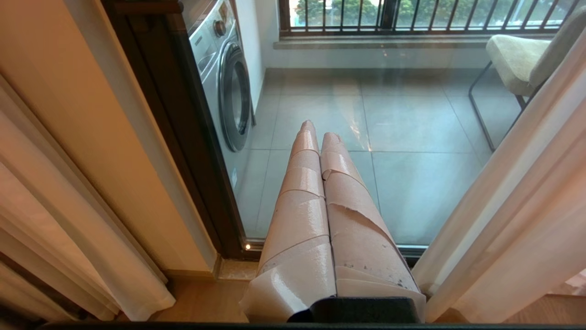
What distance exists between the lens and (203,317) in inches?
42.66

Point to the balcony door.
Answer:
[183, 137]
